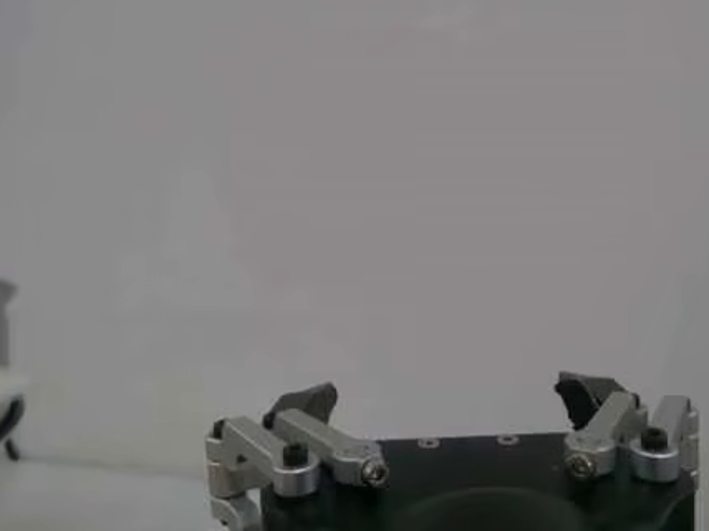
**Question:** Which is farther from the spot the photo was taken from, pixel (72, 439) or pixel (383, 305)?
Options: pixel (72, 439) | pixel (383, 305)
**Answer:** pixel (72, 439)

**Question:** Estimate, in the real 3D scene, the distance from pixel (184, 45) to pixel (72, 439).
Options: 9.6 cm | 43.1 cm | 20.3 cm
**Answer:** 43.1 cm

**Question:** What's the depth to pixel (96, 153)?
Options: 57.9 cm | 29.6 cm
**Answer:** 57.9 cm

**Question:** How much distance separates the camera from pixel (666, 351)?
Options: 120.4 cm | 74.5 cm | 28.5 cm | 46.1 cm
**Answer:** 46.1 cm

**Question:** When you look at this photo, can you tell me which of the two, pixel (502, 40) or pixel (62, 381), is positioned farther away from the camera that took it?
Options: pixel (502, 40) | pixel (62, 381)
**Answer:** pixel (62, 381)

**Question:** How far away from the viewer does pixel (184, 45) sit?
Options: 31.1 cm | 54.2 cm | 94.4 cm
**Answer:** 54.2 cm

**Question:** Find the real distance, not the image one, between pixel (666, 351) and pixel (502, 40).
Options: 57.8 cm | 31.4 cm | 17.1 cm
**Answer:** 31.4 cm

